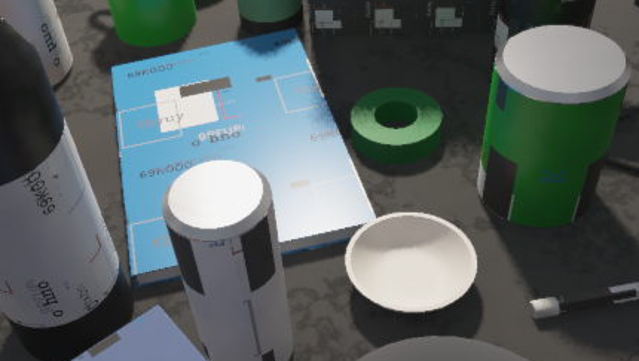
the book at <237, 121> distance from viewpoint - 0.572 m
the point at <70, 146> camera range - 0.369 m
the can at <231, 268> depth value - 0.345 m
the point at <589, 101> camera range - 0.421 m
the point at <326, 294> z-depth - 0.466 m
